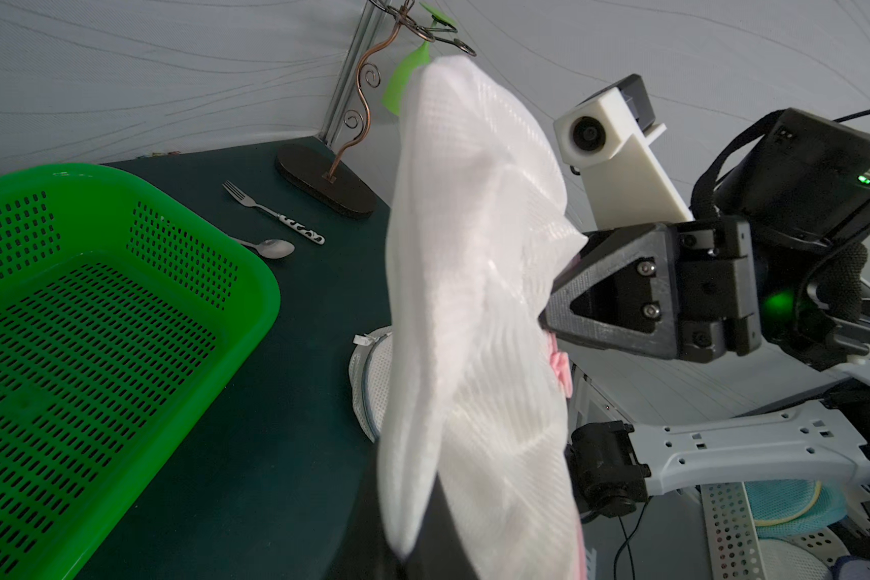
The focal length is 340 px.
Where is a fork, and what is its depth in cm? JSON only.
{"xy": [230, 188], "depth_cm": 56.8}
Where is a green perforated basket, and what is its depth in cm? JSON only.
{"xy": [98, 310], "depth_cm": 35.7}
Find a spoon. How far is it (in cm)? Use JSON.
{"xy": [274, 248], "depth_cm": 51.8}
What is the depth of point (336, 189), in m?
0.690
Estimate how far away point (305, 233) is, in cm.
58.2
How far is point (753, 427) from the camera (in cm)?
38.0
